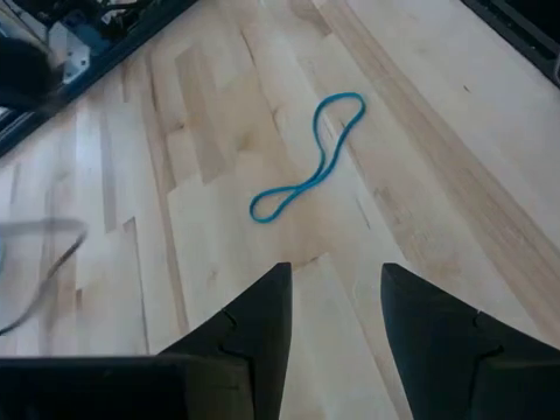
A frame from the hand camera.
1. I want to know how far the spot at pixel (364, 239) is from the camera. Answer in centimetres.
around 26.1 centimetres
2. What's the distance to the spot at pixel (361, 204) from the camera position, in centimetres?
around 27.4 centimetres
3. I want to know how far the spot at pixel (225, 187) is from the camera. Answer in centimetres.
around 34.9 centimetres
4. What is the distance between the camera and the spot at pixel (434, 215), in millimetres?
around 244 millimetres
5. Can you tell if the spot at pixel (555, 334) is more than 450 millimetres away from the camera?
no
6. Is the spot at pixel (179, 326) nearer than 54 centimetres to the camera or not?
yes
